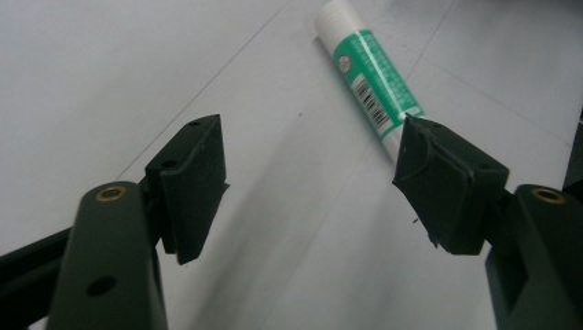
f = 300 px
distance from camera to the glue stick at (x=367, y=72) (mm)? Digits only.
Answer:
152
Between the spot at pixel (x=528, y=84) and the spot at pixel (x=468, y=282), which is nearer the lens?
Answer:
spot at pixel (x=468, y=282)
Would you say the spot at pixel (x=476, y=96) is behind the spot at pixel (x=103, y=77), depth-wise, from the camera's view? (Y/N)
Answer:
Y
